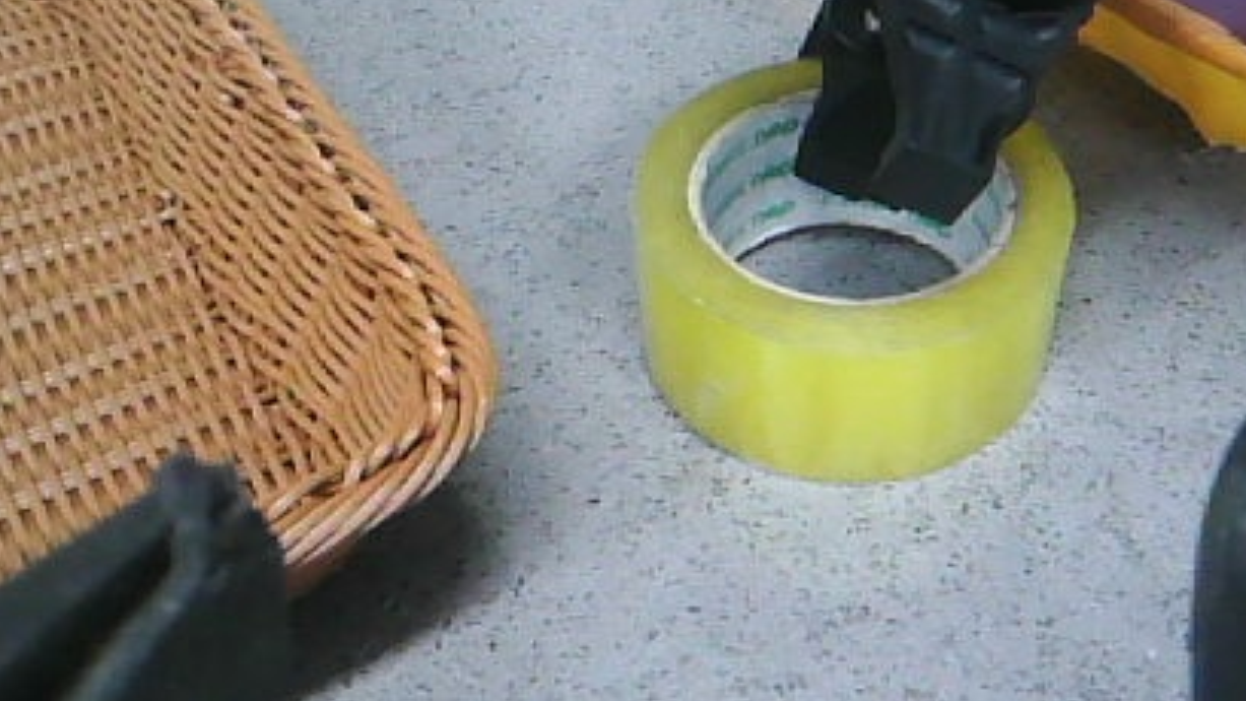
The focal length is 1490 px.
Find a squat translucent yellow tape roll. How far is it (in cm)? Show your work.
Location: (811, 385)
Endpoints: (638, 228), (1049, 330)
Size in pixels = √((1049 − 638)² + (330 − 228)²) = 423 px
Physical size ≈ 10.3 cm
Distance = focal length × physical size ÷ size in pixels = 1490 × 10.3 ÷ 423 = 36.3 cm
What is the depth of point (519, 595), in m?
0.343
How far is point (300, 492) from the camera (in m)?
0.283
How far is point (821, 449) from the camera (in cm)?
36.1
